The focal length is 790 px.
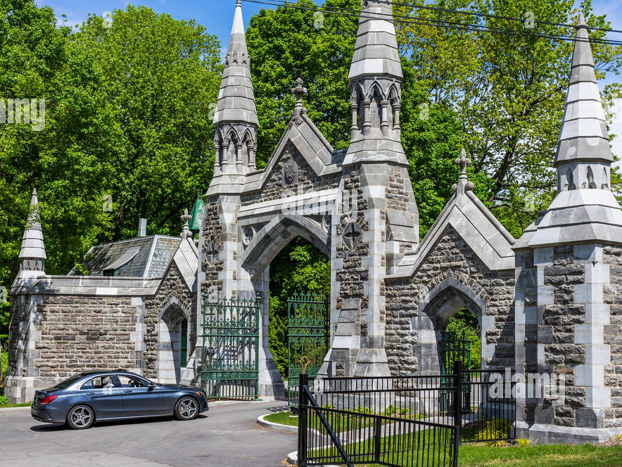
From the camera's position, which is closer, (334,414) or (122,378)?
(334,414)

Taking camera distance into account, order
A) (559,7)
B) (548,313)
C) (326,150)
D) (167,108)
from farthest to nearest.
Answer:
(167,108), (559,7), (326,150), (548,313)

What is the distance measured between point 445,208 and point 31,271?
16121 mm

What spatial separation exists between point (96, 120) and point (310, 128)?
12.1 metres

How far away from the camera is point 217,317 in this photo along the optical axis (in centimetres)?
2265

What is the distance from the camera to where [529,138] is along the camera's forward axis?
31.4 m

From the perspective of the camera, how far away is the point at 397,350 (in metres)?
17.8

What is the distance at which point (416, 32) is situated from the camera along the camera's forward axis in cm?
3305

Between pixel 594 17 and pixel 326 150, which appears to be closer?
pixel 326 150

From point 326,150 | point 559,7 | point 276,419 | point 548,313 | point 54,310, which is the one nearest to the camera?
point 548,313

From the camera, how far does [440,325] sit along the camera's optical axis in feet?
56.6

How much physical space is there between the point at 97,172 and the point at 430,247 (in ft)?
56.4

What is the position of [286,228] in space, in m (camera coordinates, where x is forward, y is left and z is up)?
(22.12, 0.68, 0.14)

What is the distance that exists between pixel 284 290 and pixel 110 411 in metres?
12.8

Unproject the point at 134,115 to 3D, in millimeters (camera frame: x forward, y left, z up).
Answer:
(38742, 8615, 5721)

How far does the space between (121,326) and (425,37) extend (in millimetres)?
17012

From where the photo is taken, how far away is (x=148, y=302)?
27.1 meters

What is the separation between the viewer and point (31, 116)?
28.8 meters

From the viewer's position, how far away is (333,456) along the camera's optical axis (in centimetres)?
1128

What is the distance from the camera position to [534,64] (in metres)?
31.6

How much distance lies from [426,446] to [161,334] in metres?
17.1

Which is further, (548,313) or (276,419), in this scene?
(276,419)

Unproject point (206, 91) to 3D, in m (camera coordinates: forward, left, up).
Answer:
(39.62, 5.21, 7.05)
